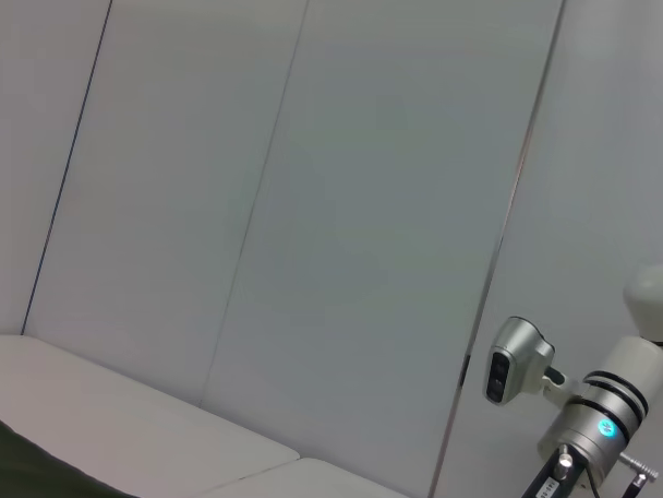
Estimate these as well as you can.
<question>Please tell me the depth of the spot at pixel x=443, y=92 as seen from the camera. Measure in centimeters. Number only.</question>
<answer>88.9</answer>
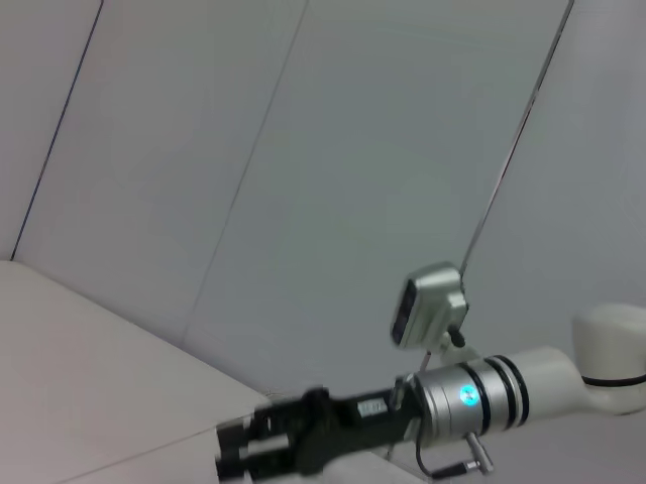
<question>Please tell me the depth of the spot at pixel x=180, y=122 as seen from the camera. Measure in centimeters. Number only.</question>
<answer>98.7</answer>
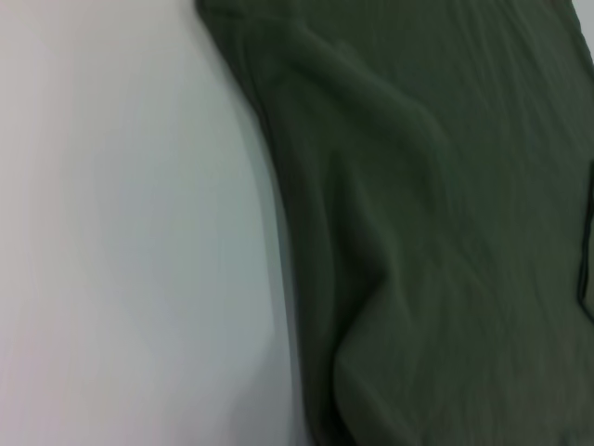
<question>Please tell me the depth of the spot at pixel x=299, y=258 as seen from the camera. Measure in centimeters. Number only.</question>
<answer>22.1</answer>
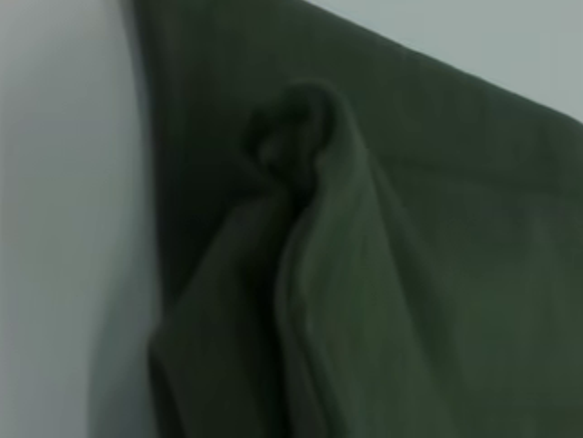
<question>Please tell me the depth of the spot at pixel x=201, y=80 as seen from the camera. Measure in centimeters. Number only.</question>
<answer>27.4</answer>
